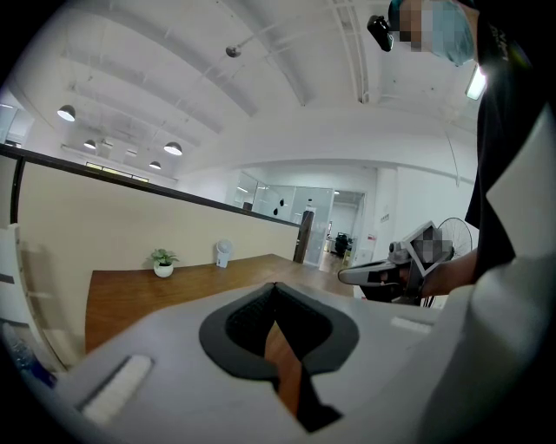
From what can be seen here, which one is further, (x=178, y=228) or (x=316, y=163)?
(x=316, y=163)

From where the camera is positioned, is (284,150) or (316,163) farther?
(284,150)

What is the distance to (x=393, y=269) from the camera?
155 mm

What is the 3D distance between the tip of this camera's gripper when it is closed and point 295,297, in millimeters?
27

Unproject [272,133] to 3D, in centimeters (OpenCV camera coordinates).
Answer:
(-7.1, -202.7, 274.3)

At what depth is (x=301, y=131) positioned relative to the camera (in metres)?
2.359

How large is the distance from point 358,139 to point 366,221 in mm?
2129

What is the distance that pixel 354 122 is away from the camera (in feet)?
6.025

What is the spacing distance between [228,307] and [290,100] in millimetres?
3624

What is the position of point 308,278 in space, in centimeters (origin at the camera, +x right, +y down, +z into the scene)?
(17.4, 30.9, 63.7)

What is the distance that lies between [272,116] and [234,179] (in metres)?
2.052

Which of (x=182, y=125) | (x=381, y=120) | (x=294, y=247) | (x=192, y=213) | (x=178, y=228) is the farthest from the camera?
(x=182, y=125)

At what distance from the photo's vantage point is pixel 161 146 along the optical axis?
3.432 m

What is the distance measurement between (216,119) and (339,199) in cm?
450.1

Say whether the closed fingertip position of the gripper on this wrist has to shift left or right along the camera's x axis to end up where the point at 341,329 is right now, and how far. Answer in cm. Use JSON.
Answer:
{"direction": "right", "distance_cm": 2.3}

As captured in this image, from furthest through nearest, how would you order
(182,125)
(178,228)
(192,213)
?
(182,125) > (192,213) > (178,228)

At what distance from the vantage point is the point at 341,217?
158.15 inches

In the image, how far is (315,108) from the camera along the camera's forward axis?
2252mm

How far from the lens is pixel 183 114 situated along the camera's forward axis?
264.9 cm

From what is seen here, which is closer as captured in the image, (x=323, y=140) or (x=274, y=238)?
(x=274, y=238)

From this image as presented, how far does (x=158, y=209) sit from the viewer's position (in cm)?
34.2

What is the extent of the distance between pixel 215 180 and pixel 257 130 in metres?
1.949

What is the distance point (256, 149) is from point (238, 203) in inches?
72.13

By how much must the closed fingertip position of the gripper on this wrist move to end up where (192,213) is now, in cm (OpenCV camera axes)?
(-32.3, -7.5, 34.0)

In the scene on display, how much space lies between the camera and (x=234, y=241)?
0.661m

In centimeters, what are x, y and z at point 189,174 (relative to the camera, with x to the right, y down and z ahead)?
(-335.8, -176.7, 448.3)

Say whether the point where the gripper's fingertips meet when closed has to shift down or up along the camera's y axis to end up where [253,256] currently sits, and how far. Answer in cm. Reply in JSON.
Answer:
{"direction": "down", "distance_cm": 18.4}
